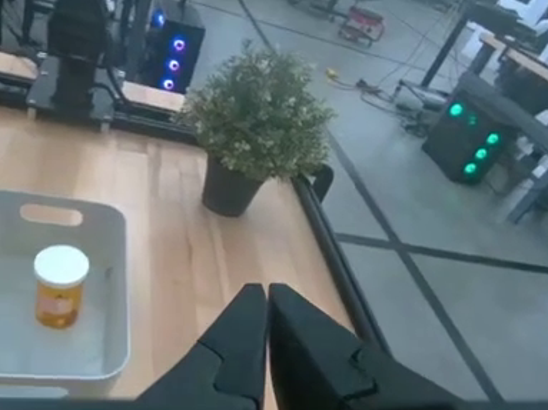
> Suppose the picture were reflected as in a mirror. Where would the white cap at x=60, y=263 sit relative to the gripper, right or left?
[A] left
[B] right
B
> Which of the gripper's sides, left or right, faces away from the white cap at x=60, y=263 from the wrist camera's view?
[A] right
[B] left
A
